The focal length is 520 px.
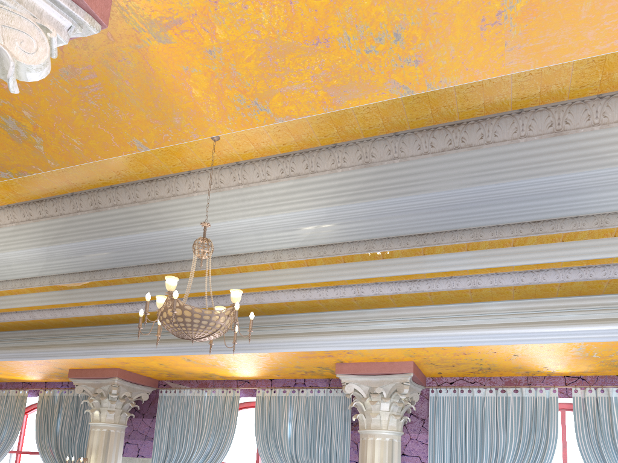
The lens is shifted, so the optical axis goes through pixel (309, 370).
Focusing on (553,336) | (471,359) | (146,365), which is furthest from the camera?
(146,365)

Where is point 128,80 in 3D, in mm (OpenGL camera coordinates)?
(-723, 1161, -2068)

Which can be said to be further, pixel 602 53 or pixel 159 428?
pixel 159 428

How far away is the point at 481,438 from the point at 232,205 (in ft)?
14.6

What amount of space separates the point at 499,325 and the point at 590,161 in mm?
1793

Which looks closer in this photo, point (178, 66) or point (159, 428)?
point (178, 66)

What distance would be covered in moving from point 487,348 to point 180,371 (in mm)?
4829

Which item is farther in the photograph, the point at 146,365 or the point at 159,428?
the point at 159,428

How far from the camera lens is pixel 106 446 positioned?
8.54m

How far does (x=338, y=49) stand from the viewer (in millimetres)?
1854

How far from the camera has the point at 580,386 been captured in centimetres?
674

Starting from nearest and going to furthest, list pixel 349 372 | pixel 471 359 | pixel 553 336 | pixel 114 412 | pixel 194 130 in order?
pixel 194 130
pixel 553 336
pixel 471 359
pixel 349 372
pixel 114 412

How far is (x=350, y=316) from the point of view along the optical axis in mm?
6537

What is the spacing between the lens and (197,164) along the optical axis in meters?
5.58

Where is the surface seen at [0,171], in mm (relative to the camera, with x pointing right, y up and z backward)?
(-1665, 1073, -2788)

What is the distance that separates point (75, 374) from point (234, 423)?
2.82 m

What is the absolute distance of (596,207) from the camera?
476 centimetres

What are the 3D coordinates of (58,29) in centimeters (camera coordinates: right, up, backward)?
(-75, 102, -155)

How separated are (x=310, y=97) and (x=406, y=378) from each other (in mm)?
4893

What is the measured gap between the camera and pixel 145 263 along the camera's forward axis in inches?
262

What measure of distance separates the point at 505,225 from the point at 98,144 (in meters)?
3.92

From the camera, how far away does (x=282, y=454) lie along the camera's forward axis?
317 inches

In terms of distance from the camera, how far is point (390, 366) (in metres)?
6.73
